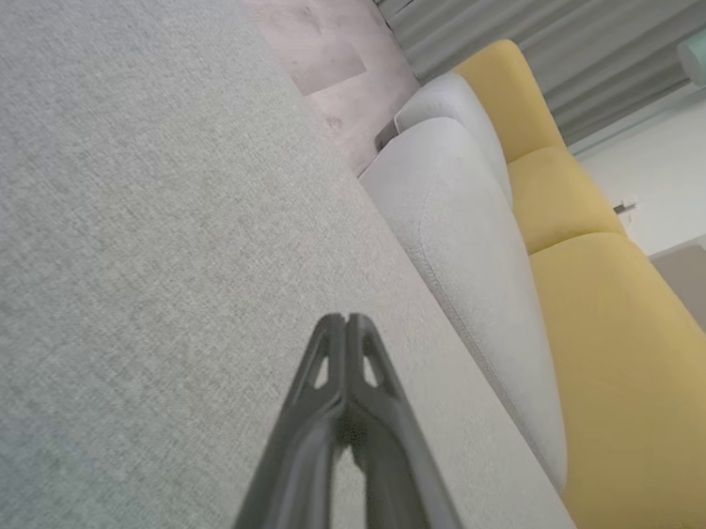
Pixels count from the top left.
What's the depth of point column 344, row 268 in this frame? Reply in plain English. That's 27.9 cm.
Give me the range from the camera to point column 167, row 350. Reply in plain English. The camera is 15.1 cm from point column 167, row 350.
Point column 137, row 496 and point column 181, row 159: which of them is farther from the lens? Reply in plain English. Point column 181, row 159, it's more distant.
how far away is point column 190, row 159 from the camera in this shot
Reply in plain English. Its depth is about 20.4 cm.
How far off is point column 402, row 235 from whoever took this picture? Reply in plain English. About 64.6 cm from the camera.
